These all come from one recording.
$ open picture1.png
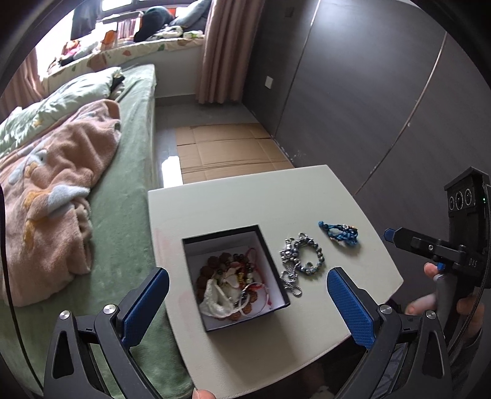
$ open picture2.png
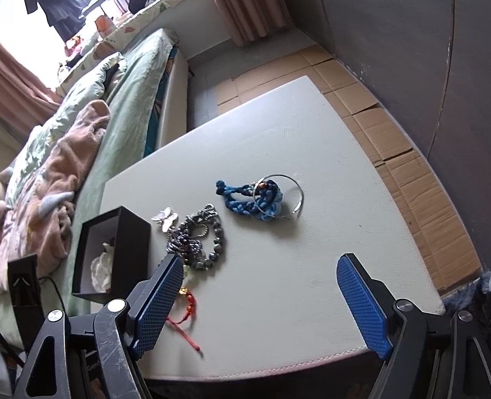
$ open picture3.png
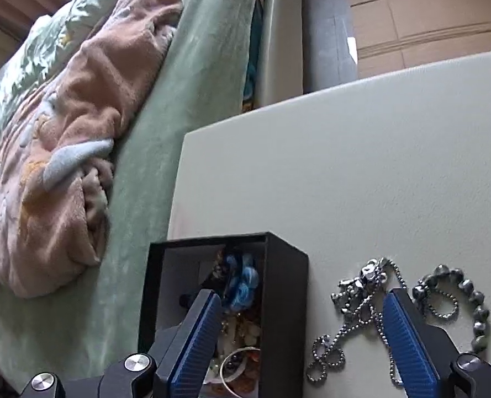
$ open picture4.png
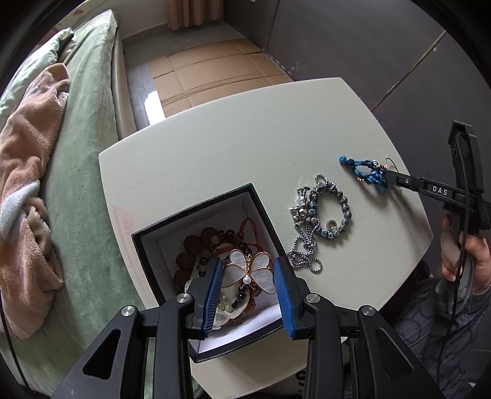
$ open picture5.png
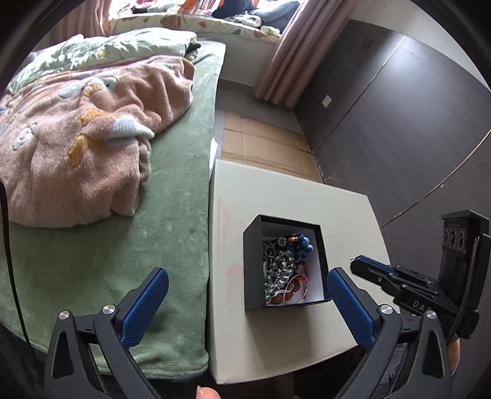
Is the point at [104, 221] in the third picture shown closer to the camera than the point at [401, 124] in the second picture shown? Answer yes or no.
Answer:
Yes.
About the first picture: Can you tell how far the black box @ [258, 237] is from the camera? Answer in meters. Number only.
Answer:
0.248
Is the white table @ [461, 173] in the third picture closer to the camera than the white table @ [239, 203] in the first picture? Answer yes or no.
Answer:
Yes.
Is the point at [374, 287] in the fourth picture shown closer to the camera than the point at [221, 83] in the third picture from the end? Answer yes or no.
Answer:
Yes.
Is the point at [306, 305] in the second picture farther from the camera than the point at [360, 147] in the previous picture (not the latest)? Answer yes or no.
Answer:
No.
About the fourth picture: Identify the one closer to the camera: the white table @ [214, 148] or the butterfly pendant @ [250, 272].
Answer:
butterfly pendant
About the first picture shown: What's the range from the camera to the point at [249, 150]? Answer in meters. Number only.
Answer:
1.175
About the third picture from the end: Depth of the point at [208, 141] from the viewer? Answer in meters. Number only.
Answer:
0.347
